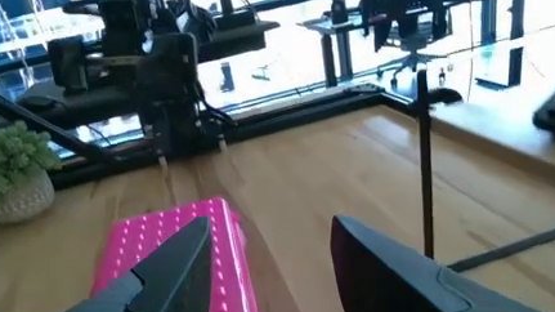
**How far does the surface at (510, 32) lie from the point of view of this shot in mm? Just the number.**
3124

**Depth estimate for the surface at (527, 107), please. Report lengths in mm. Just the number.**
289

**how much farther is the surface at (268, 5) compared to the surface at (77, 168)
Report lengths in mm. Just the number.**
2227

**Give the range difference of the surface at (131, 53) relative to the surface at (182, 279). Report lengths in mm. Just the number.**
441

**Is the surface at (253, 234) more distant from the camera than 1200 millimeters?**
Nope.

